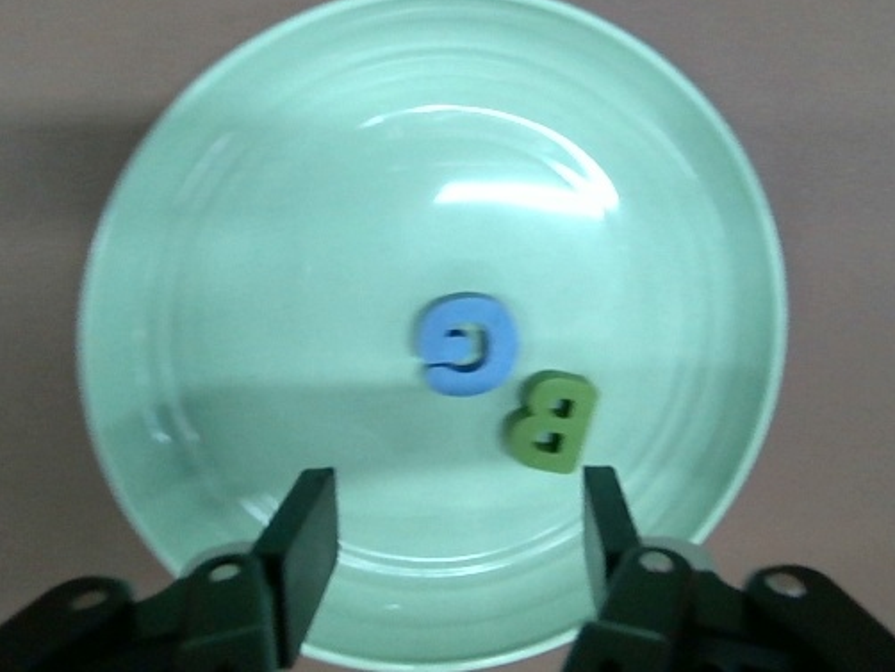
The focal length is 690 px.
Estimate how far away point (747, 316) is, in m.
0.214
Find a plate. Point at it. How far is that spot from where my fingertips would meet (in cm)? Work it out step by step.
Where the fingertips would meet: pixel (458, 498), depth ≈ 16.4 cm
Plate: pixel (418, 150), depth ≈ 20.0 cm
Forward = object depth − fingertip depth = 20.0 − 16.4 = 3.6 cm
Right of the fingertips ≈ -1.4 cm
Down from the fingertips ≈ -8.8 cm
Distance = √(forward² + right² + down²) = √(3.6² + (-1.4)² + (-8.8)²) = 9.6 cm
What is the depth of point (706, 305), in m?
0.217
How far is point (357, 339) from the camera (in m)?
0.204
